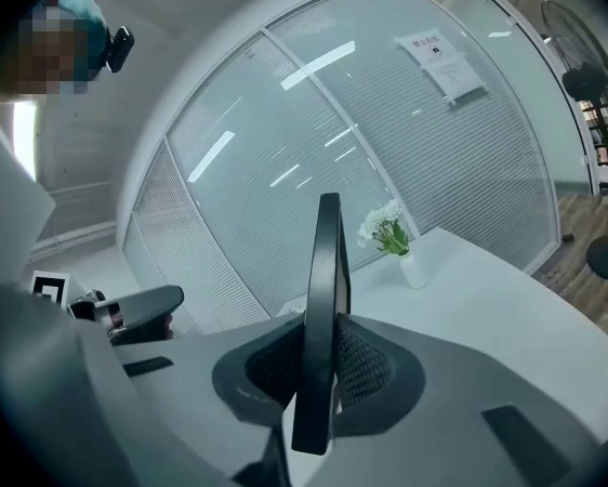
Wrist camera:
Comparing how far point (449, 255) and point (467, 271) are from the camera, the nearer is point (467, 271).
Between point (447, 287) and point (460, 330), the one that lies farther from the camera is point (447, 287).
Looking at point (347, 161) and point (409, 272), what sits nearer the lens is point (409, 272).
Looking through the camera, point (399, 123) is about 22.6 in away.
